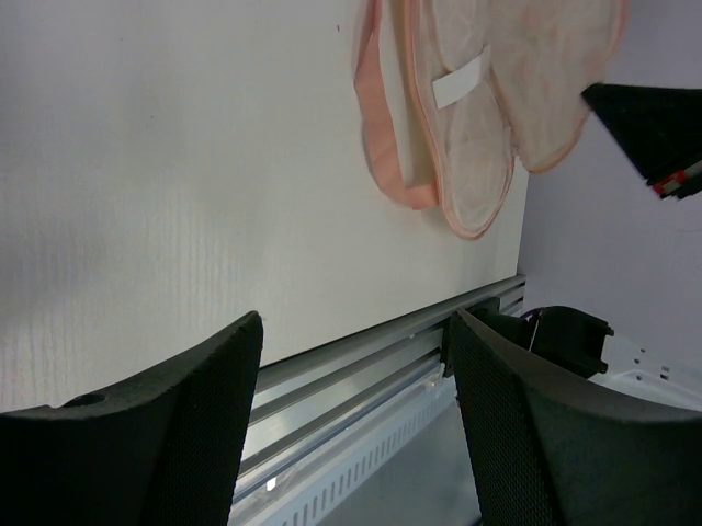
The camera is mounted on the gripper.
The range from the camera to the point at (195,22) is 0.186 m.
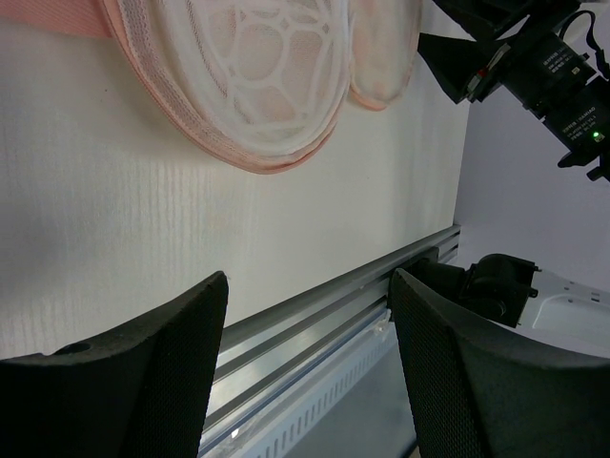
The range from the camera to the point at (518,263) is 0.474 m.
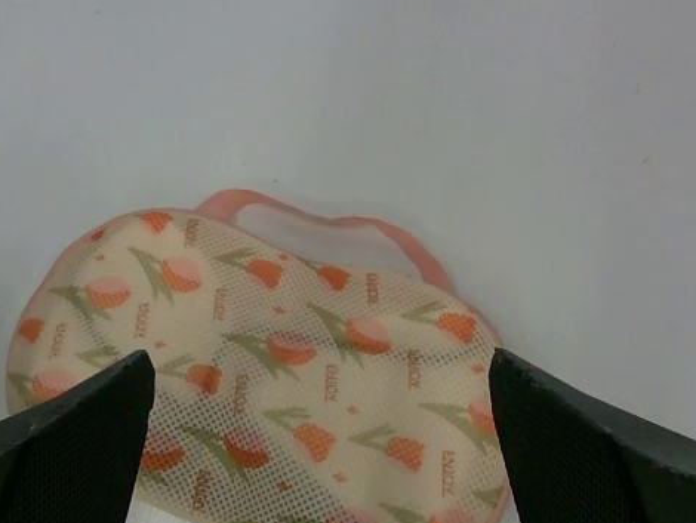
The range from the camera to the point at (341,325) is 0.350 m.
